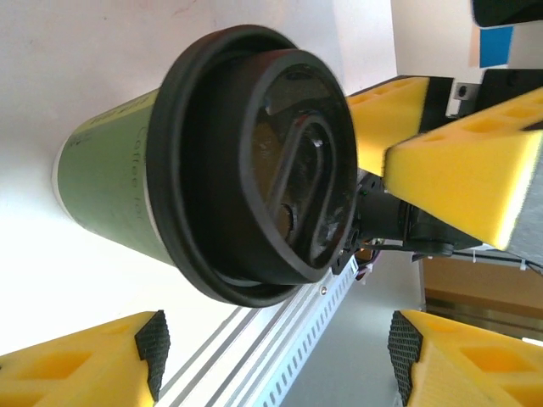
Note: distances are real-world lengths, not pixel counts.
Q1. what is distance between point (169, 97) and point (229, 306)
A1. 8.3 inches

Q2. what is distance between point (64, 271) and point (25, 22)
A2. 4.6 inches

Q3. what is distance between point (92, 332) and point (77, 148)
A3. 3.6 inches

